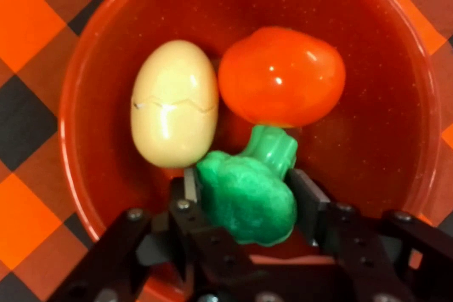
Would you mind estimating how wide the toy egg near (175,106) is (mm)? The breadth of the toy egg near (175,106) is about 43 millimetres.
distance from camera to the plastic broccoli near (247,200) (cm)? The plastic broccoli near (247,200) appears at a camera distance of 14.4 centimetres.
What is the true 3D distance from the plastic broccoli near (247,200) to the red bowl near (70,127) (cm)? The straight-line distance between the plastic broccoli near (247,200) and the red bowl near (70,127) is 8.9 centimetres.
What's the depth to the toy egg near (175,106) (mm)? The estimated depth of the toy egg near (175,106) from the camera is 145 millimetres.
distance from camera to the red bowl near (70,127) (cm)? The distance between the lens and the red bowl near (70,127) is 14.6 centimetres.
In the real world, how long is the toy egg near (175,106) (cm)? In the real world, the longest dimension of the toy egg near (175,106) is about 6.3 centimetres.
